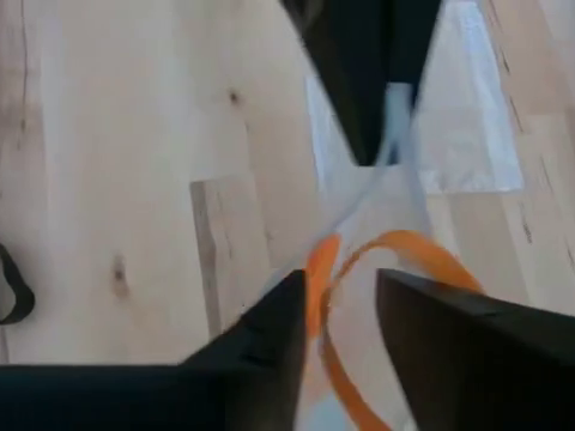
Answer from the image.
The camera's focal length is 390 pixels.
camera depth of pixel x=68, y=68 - 10.7 inches
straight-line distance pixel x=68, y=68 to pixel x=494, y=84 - 12.4 inches
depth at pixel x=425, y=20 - 3.1 inches
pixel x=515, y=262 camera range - 10.5 inches
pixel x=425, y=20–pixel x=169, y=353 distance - 8.8 inches
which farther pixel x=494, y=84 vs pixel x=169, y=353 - Pixel x=494, y=84
